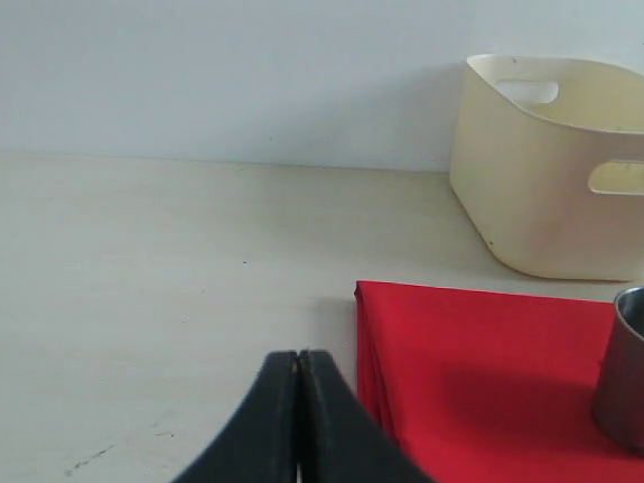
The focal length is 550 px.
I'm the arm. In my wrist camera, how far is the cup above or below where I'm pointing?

11.6 cm down

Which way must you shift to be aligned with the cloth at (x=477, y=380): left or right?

Right

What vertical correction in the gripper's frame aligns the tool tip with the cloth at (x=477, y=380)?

13.1 cm down

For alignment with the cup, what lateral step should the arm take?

18.0 cm to the right

